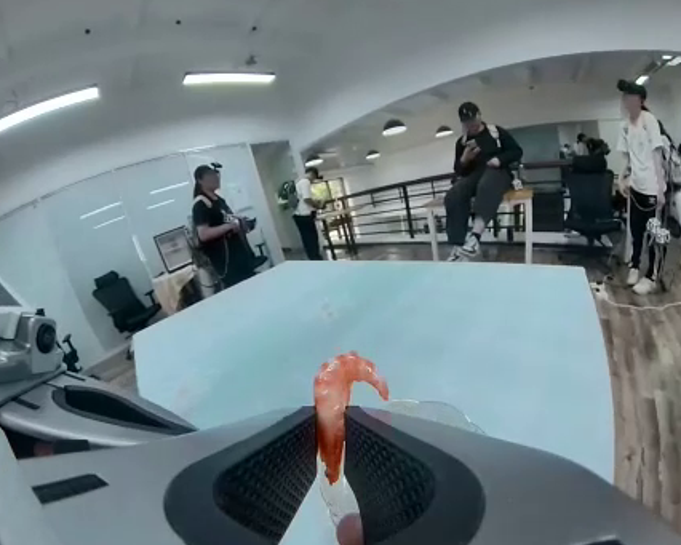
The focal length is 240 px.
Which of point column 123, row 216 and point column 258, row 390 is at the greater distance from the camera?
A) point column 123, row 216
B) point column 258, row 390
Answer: A
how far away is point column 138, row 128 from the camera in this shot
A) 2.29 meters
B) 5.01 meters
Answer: A
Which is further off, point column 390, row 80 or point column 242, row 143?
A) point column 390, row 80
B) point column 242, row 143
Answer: B
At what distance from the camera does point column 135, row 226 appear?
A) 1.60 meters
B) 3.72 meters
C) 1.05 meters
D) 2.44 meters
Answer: D
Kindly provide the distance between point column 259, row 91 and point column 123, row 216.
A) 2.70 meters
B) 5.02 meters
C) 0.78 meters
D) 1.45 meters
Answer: A
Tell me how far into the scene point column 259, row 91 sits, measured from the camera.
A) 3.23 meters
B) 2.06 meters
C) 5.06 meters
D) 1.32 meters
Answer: A
